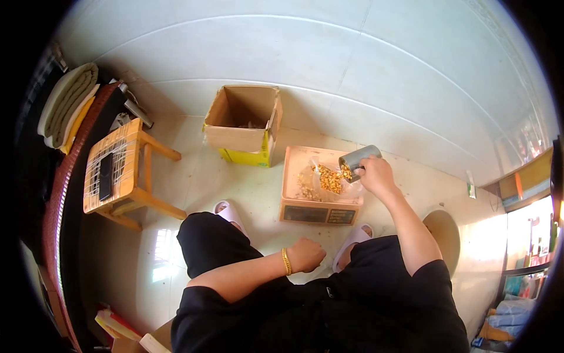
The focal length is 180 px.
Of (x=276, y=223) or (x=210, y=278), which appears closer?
(x=210, y=278)

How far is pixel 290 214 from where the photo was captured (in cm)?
72.4

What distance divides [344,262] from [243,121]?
2.573ft

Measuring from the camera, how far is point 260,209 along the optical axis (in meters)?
0.782

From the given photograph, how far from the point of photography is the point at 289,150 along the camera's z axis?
2.424ft

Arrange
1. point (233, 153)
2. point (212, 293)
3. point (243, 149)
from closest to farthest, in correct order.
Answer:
point (212, 293)
point (243, 149)
point (233, 153)

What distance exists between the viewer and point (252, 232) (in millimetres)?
753

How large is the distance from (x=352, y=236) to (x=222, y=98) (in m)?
0.789

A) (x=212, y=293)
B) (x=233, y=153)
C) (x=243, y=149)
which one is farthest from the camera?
(x=233, y=153)

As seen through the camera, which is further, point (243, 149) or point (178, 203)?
point (178, 203)

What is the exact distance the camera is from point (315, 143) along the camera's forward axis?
3.139 ft

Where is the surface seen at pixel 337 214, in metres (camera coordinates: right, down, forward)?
(0.206, 0.137, 0.726)

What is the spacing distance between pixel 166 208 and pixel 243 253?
0.380m

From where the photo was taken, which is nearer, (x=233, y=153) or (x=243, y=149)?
(x=243, y=149)

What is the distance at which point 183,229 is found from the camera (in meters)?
0.309

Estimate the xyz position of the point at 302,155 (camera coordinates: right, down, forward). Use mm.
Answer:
(60, -105, 745)

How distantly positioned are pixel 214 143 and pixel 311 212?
1.497ft

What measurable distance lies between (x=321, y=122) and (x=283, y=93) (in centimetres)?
25.1

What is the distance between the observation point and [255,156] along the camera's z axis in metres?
0.731

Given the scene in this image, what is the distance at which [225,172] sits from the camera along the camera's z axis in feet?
2.698

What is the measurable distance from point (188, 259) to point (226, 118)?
0.647 metres

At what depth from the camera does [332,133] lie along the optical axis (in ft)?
2.945

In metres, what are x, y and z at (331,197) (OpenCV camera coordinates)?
(0.166, 0.062, 0.682)
